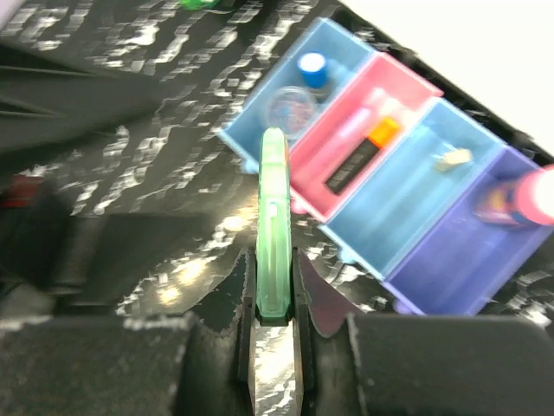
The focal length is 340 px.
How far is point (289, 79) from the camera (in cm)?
38.1
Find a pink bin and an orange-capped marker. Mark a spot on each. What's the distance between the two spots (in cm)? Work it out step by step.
Pink bin: pixel (385, 87), depth ≈ 38.9 cm
Orange-capped marker: pixel (383, 133), depth ≈ 37.9 cm
Difference across the image ≈ 5.7 cm
Depth difference = 38.9 − 37.9 = 1.0 cm
Straight-line distance = √(difference across the image² + depth difference²) = √(5.7² + 1.0²) = 5.8 cm
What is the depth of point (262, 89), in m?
0.367
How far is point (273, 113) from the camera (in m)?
0.383
